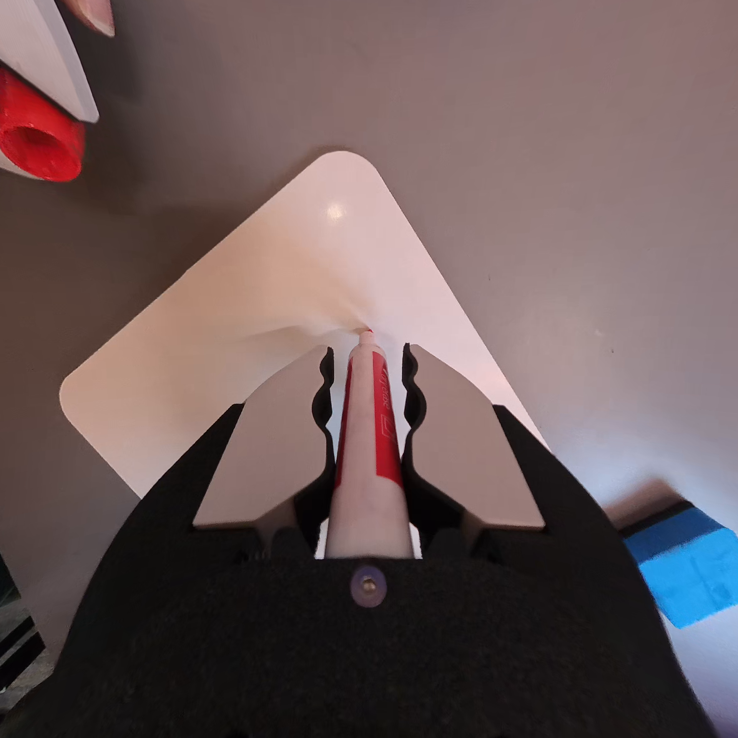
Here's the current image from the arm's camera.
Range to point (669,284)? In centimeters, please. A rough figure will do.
Relative to the camera, point (669,284) sits at a depth of 15cm.
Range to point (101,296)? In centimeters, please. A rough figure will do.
Relative to the camera, point (101,296) sits at a depth of 17cm.
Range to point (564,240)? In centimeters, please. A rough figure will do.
Relative to the camera, point (564,240) sits at a depth of 15cm.
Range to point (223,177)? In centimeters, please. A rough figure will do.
Relative to the camera, point (223,177) sits at a depth of 15cm.
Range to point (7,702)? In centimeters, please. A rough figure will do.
Relative to the camera, point (7,702) sits at a depth of 105cm.
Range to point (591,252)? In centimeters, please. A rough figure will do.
Relative to the camera, point (591,252) sits at a depth of 15cm.
